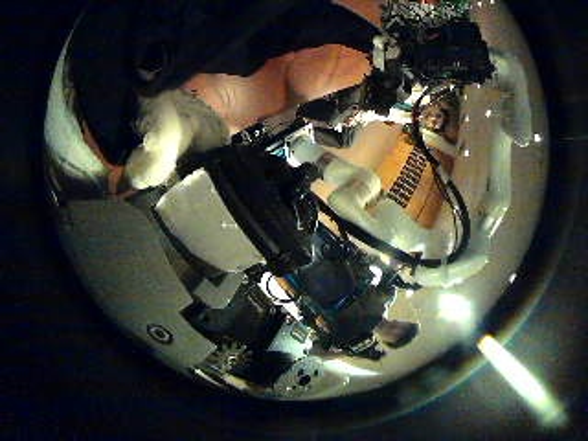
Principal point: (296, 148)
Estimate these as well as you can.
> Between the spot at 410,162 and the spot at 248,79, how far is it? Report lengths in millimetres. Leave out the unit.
6322
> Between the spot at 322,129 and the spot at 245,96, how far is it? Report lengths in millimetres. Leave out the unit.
1129
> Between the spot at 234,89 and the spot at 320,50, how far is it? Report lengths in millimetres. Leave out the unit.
269
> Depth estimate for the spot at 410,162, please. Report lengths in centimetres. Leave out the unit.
450.0
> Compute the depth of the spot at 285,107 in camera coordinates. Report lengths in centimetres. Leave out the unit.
36.6
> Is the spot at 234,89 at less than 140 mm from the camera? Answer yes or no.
no
